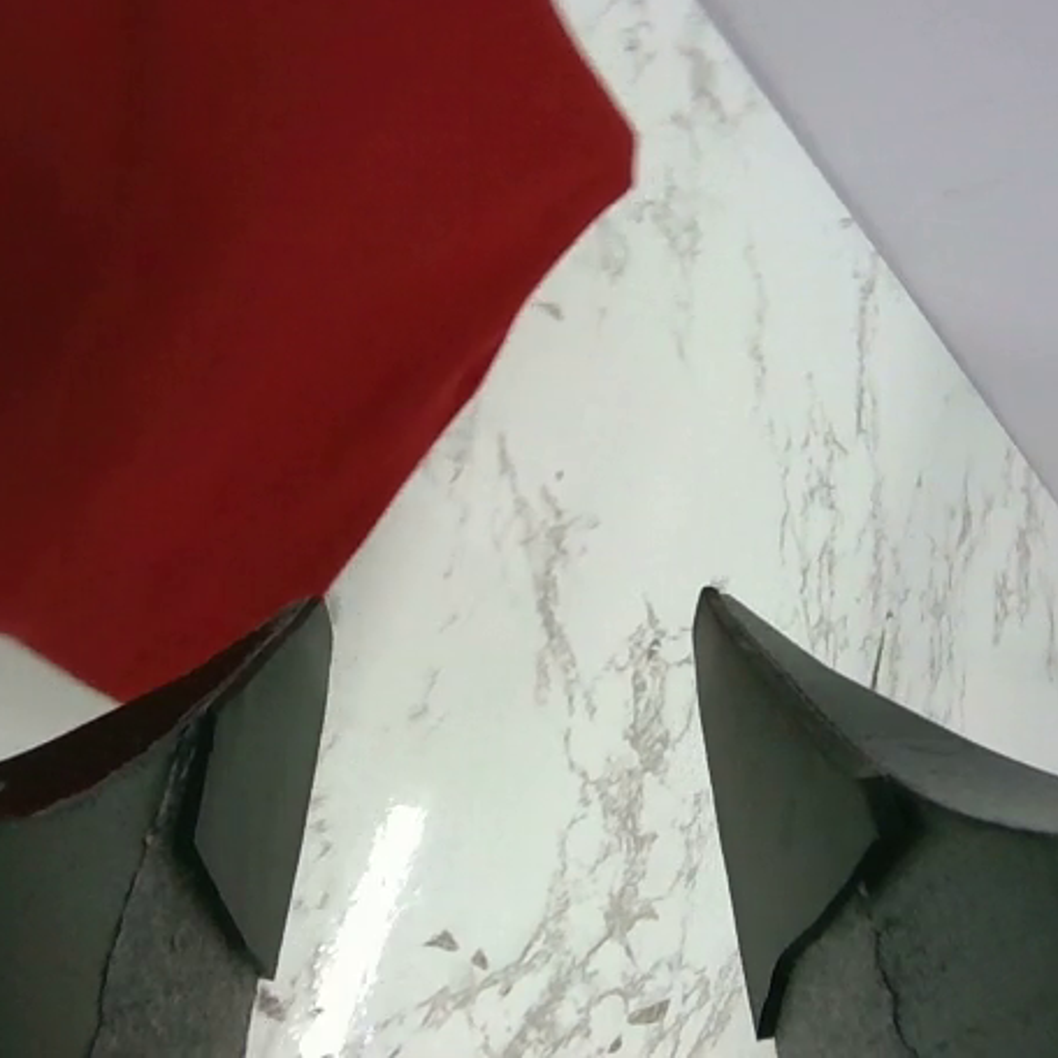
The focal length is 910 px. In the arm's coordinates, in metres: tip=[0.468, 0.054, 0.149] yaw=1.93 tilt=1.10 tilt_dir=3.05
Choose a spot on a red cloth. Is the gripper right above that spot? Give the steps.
Red cloth: at (158, 235)
Spot straight below the gripper: (213, 595)
Gap right in the image ≈ -0.021 m
Gap up in the image ≈ 0.090 m
Image right, in the arm's axes = (cos(yaw), sin(yaw)) = (cos(1.93), sin(1.93)) = (-0.352, 0.936)
Image up, in the arm's axes = (-sin(yaw), cos(yaw)) = (-0.936, -0.352)
Move = gap right × image right + gap up × image up = -0.021 × (-0.352, 0.936) + 0.090 × (-0.936, -0.352) = (-0.077, -0.051) m
Goal = tip + move = (0.468, 0.054) + (-0.077, -0.051) = (0.391, 0.003) m
Length of the move = √((-0.077)² + (-0.051)²) = 0.092 m
Lined up (within 0.02 m)? 0.092 ≥ 0.02, so no
